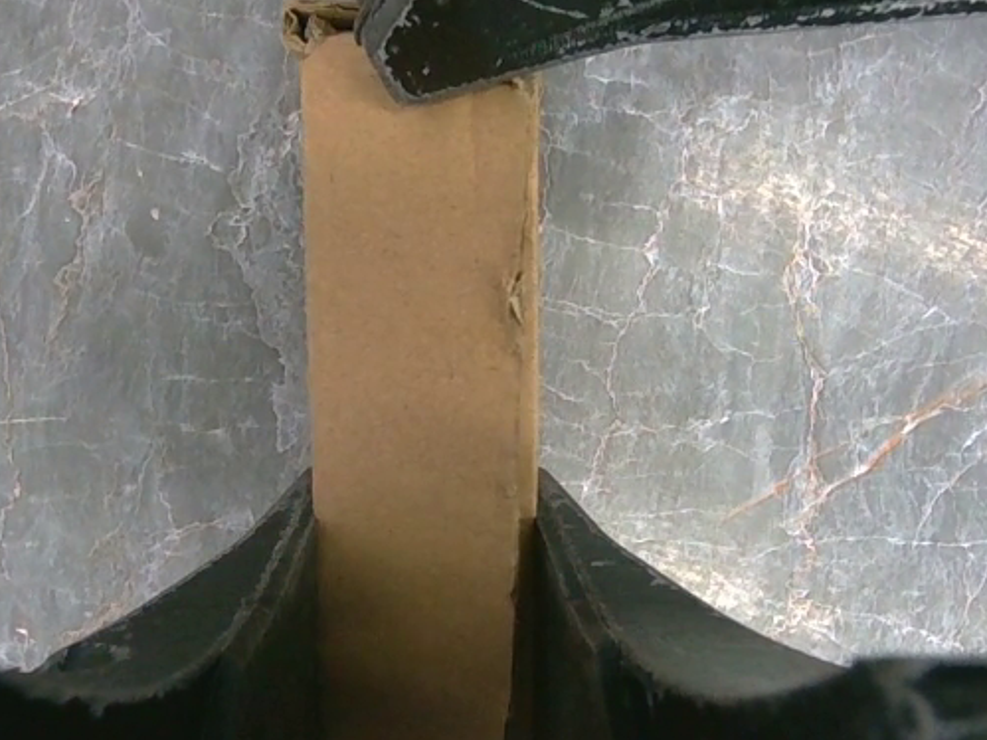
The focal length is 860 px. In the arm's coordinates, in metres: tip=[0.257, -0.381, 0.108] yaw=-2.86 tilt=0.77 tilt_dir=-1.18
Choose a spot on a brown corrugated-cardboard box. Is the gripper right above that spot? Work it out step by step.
Brown corrugated-cardboard box: pixel (422, 188)
Going straight down, the gripper lands at: (427, 485)
Error right in the picture ≈ 0.004 m
Error up in the picture ≈ 0.047 m
Picture right, in the arm's axes = (cos(yaw), sin(yaw)) = (cos(-2.86), sin(-2.86)) = (-0.961, -0.278)
Picture up, in the arm's axes = (-sin(yaw), cos(yaw)) = (0.278, -0.961)
Move = error right × picture right + error up × picture up = 0.004 × (-0.961, -0.278) + 0.047 × (0.278, -0.961) = (0.009, -0.046) m
Goal = tip + move = (0.257, -0.381) + (0.009, -0.046) = (0.266, -0.427) m
Length of the move = √(0.009² + (-0.046)²) = 0.047 m
Lined up (within 0.02 m)? 0.047 ≥ 0.02, so no
